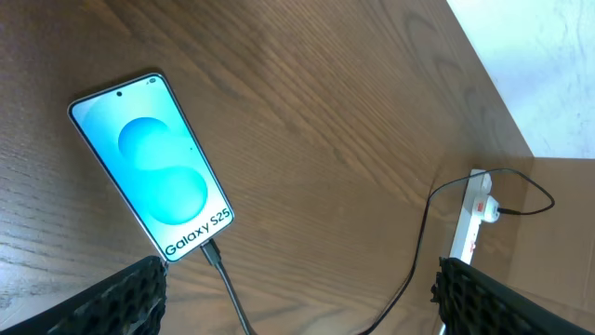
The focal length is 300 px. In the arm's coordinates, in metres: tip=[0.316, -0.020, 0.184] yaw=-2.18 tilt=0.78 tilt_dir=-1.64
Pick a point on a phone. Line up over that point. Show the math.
Phone: at (153, 167)
Going straight down, the gripper lands at: (144, 194)
Error right in the picture ≈ 0.007 m
Error up in the picture ≈ 0.021 m
Picture right, in the arm's axes = (cos(yaw), sin(yaw)) = (cos(-2.18), sin(-2.18)) = (-0.572, -0.820)
Picture up, in the arm's axes = (-sin(yaw), cos(yaw)) = (0.820, -0.572)
Move = error right × picture right + error up × picture up = 0.007 × (-0.572, -0.820) + 0.021 × (0.820, -0.572) = (0.013, -0.018) m
Goal = tip + move = (0.316, -0.020) + (0.013, -0.018) = (0.329, -0.038) m
Distance to move = √(0.013² + (-0.018)²) = 0.022 m
Lined up to begin with (within 0.02 m)? 0.022 ≥ 0.02, so no
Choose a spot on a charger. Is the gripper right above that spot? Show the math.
Charger: at (212, 251)
Going straight down, the gripper lands at: (144, 194)
Error right in the picture ≈ 0.058 m
Error up in the picture ≈ -0.061 m
Picture right, in the arm's axes = (cos(yaw), sin(yaw)) = (cos(-2.18), sin(-2.18)) = (-0.572, -0.820)
Picture up, in the arm's axes = (-sin(yaw), cos(yaw)) = (0.820, -0.572)
Move = error right × picture right + error up × picture up = 0.058 × (-0.572, -0.820) + (-0.061) × (0.820, -0.572) = (-0.083, -0.013) m
Goal = tip + move = (0.316, -0.020) + (-0.083, -0.013) = (0.233, -0.033) m
Distance to move = √((-0.083)² + (-0.013)²) = 0.084 m
Lined up (within 0.02 m)? 0.084 ≥ 0.02, so no
